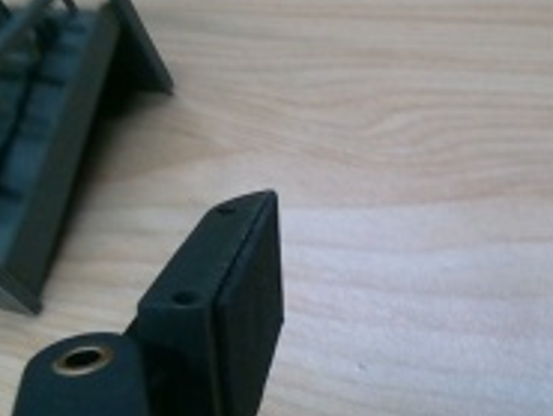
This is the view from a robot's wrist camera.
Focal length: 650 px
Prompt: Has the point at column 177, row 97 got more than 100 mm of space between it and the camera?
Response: yes

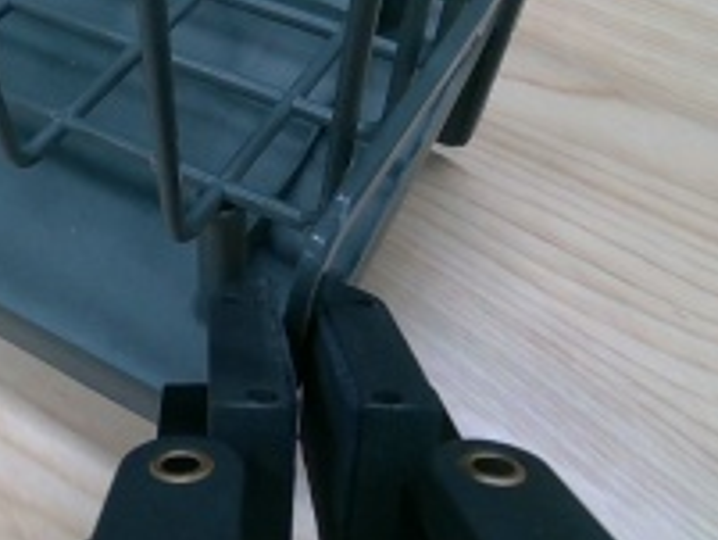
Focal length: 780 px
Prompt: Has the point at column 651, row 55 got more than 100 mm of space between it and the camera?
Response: yes

